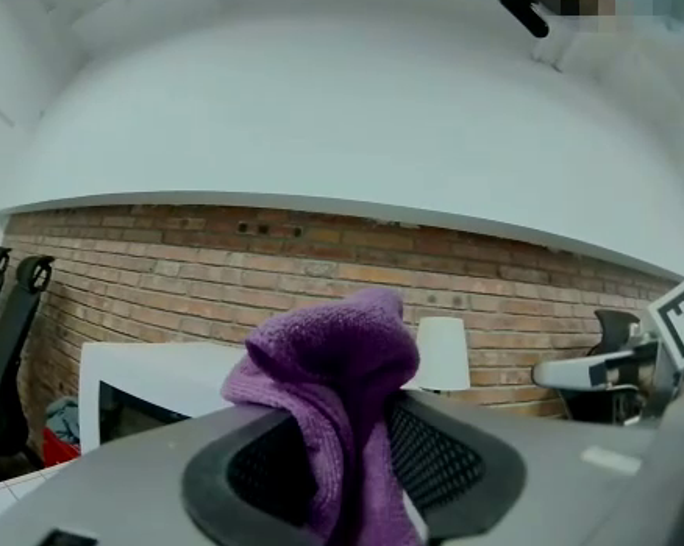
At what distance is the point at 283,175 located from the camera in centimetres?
65.8

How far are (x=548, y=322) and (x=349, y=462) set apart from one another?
959 millimetres

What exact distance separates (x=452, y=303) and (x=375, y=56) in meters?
1.08

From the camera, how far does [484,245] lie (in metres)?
0.75

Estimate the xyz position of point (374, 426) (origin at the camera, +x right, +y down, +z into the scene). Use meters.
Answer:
(0.014, 0.070, 0.096)

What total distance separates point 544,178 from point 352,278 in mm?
798

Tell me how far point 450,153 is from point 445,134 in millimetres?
87

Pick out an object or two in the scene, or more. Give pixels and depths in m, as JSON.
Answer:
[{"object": "cloth", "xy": [336, 415], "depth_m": 0.088}]

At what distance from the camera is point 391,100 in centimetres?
74.4

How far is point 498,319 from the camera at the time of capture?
2.265 ft

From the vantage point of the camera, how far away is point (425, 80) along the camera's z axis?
0.79 metres

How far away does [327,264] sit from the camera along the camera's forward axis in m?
0.74

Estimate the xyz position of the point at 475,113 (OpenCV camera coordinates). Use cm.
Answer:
(51.7, -62.5, 74.2)

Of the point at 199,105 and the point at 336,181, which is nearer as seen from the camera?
the point at 336,181

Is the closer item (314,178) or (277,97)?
(314,178)

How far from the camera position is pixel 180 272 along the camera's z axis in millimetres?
736

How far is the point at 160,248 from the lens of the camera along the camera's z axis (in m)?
0.76

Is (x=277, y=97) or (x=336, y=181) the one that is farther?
(x=277, y=97)
